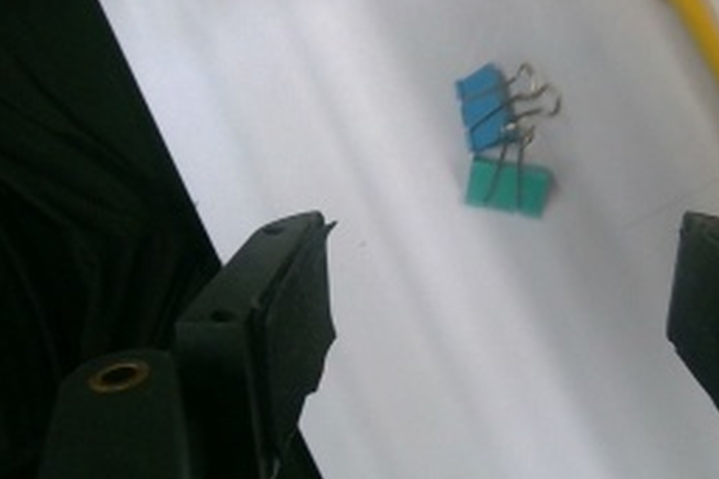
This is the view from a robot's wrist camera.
Q1. How far does the green clip at [504, 180] extend at its longest? Report lengths in centimetres. Just the number.
A1. 4.1

Q2. Find the true width of the green clip at [504, 180]. Report lengths in centimetres. Just the number.
A2. 2.5

